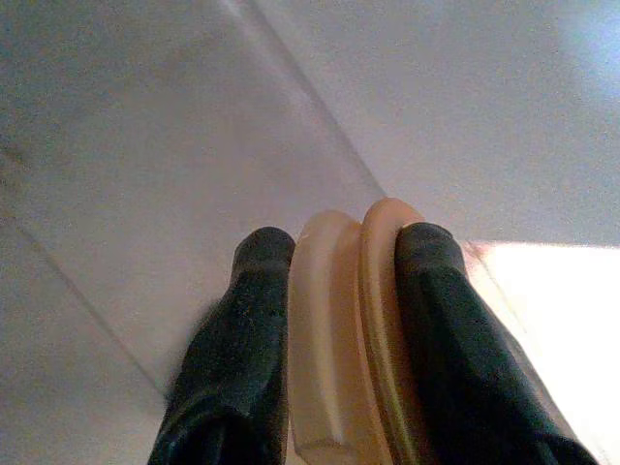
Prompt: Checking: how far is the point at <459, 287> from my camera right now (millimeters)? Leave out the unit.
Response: 68

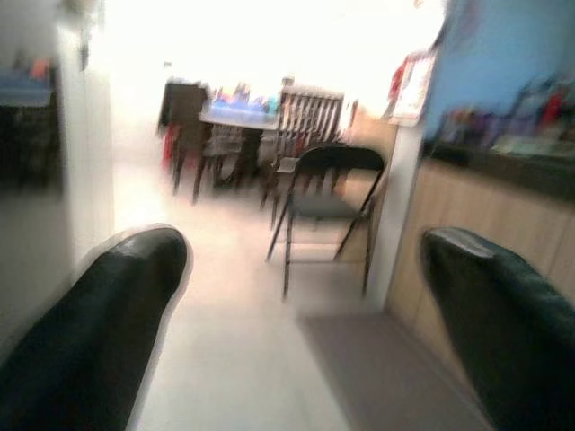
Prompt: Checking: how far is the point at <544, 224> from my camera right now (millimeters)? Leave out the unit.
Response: 948

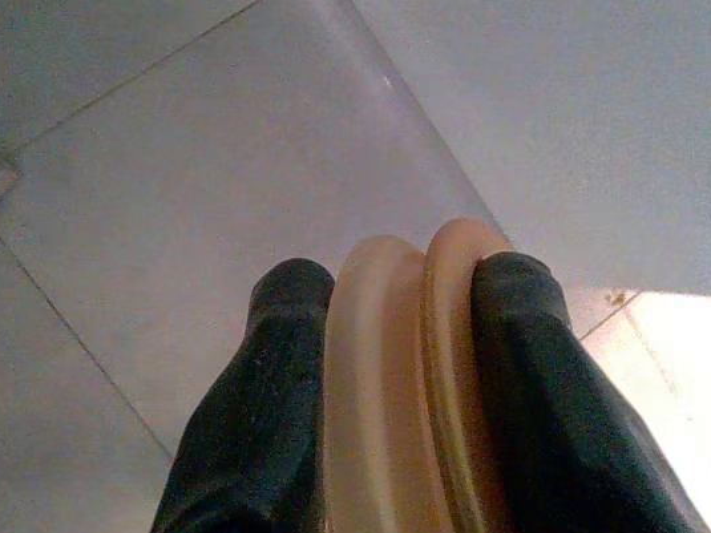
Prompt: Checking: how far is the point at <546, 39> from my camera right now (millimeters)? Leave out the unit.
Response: 397

